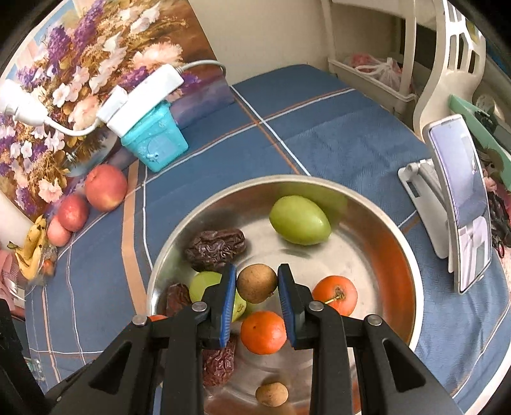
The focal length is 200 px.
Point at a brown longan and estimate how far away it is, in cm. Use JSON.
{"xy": [256, 283], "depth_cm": 11.0}
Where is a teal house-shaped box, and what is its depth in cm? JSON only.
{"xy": [156, 140], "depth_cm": 22.9}
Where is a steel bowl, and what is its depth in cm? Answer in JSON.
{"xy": [383, 217], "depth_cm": 13.0}
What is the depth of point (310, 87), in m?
0.28
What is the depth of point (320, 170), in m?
0.20
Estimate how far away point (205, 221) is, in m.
0.18
